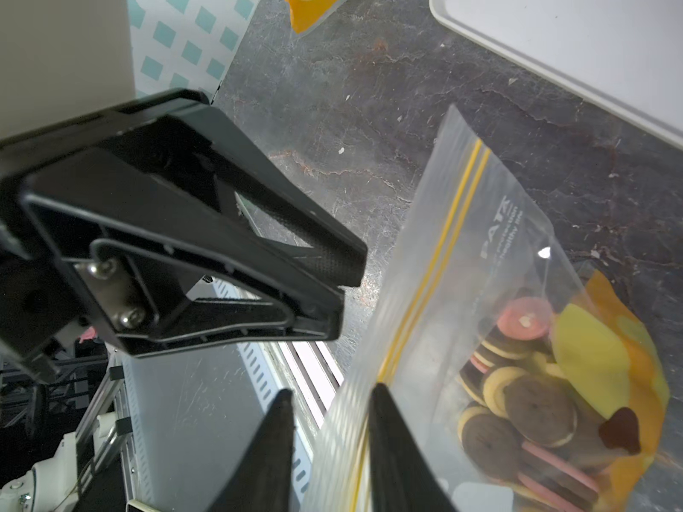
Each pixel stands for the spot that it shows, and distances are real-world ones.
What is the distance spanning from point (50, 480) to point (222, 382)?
574 mm

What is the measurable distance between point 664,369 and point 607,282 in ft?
0.161

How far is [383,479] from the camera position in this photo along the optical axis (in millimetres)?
70

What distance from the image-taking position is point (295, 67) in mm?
391

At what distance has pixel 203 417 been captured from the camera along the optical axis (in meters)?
0.434

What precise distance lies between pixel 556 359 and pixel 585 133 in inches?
5.61

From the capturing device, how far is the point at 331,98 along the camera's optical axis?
34.4 centimetres

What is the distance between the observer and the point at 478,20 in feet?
0.812

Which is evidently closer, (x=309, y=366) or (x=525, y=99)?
(x=525, y=99)

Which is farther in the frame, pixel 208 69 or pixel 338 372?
pixel 208 69

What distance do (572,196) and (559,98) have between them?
0.225 feet

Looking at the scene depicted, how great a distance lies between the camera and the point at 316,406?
0.313 metres

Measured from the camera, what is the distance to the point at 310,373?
1.055 feet

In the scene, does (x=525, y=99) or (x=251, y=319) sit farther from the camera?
(x=525, y=99)

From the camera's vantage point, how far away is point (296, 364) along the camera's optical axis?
336mm

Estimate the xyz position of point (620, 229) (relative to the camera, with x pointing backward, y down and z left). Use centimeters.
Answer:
(-18.8, -1.6, -17.3)

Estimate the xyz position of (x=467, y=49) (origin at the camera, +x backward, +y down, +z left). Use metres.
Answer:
(-0.254, -0.170, -0.110)

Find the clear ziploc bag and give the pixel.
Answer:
(479,266)
